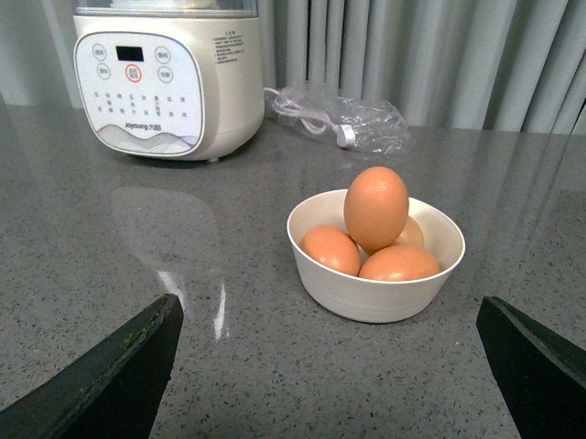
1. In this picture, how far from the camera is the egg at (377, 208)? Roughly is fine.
Along the camera's viewing axis, the egg at (377, 208) is 228 mm out.
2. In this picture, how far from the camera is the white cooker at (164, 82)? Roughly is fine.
Along the camera's viewing axis, the white cooker at (164, 82) is 387 mm out.
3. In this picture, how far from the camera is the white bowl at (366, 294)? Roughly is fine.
Along the camera's viewing axis, the white bowl at (366, 294) is 211 mm out.
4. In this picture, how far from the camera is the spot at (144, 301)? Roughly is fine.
Along the camera's viewing axis, the spot at (144, 301) is 252 mm out.
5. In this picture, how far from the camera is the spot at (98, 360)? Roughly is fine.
Along the camera's viewing axis, the spot at (98, 360) is 72 mm out.
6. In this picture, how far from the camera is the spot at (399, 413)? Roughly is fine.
Along the camera's viewing axis, the spot at (399, 413) is 184 mm out.
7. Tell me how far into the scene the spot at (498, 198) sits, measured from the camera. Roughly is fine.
Relative to the camera, the spot at (498, 198) sits at a depth of 408 mm.
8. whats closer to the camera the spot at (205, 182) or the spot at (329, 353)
Of the two, the spot at (205, 182) and the spot at (329, 353), the one nearest the camera is the spot at (329, 353).
